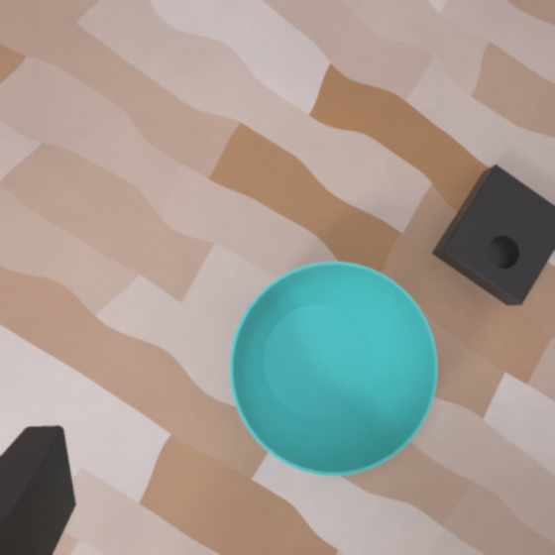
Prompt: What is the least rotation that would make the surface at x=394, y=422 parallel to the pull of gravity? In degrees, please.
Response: 19

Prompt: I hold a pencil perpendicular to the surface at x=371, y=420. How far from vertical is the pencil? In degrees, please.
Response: 52

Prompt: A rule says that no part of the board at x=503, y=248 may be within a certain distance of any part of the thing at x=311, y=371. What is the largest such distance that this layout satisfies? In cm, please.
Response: 5

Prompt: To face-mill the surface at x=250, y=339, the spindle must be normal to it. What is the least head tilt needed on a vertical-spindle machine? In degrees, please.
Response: 55

